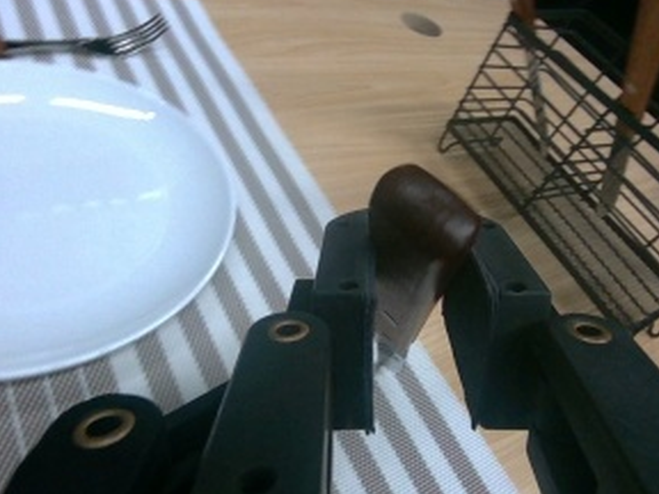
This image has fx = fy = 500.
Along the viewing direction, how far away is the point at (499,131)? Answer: 447 millimeters.
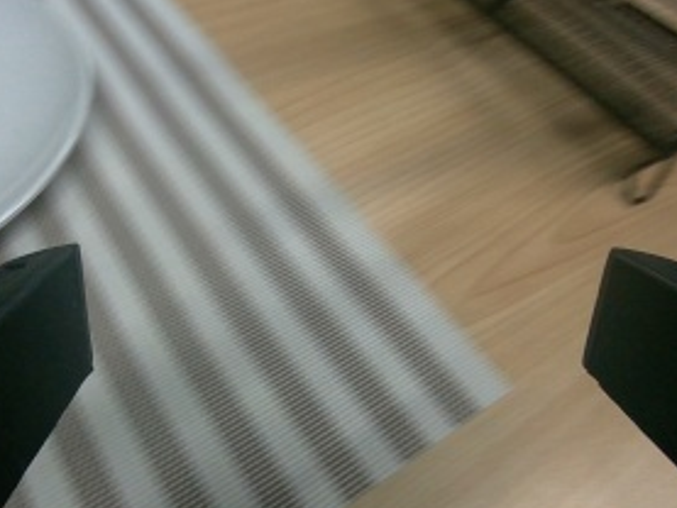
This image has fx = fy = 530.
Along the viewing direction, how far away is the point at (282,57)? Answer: 277 millimeters.
